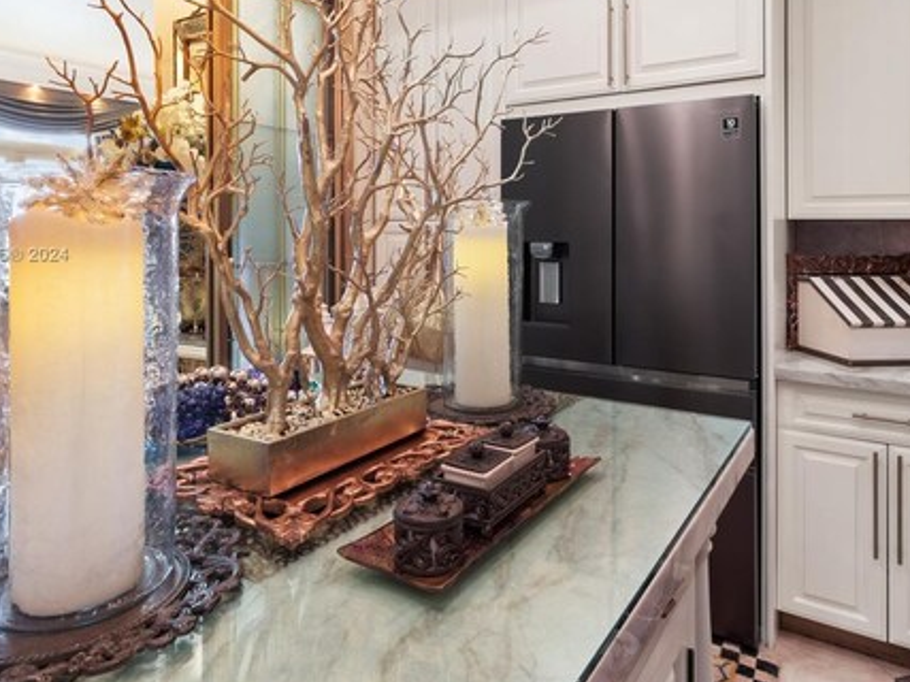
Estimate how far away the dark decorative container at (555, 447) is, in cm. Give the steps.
Opposite edges: (548, 418), (558, 481)
Physical size ≈ 9.0 cm
Size in pixels = sqrt((558 - 548)^2 + (481 - 418)^2) = 64 px
Focal length ≈ 630 px
Depth = focal length * physical size / size in pixels = 630 * 9.0 / 64 = 88.6 cm
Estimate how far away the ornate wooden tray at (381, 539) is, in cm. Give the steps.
Opposite edges: (338, 552), (600, 461)
Physical size ≈ 29.9 cm
Size in pixels = sqrt((600 - 338)^2 + (552 - 461)^2) = 277 px
Depth = focal length * physical size / size in pixels = 630 * 29.9 / 277 = 68.0 cm
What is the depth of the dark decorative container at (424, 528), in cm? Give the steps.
Opposite edges: (428, 479), (428, 577)
Physical size ≈ 9.9 cm
Size in pixels = 577 - 479 = 98 px
Depth = focal length * physical size / size in pixels = 630 * 9.9 / 98 = 63.6 cm
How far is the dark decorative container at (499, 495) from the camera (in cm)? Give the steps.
Opposite edges: (460, 499), (542, 452)
Physical size ≈ 11.2 cm
Size in pixels = sqrt((542 - 460)^2 + (499 - 452)^2) = 95 px
Depth = focal length * physical size / size in pixels = 630 * 11.2 / 95 = 74.3 cm
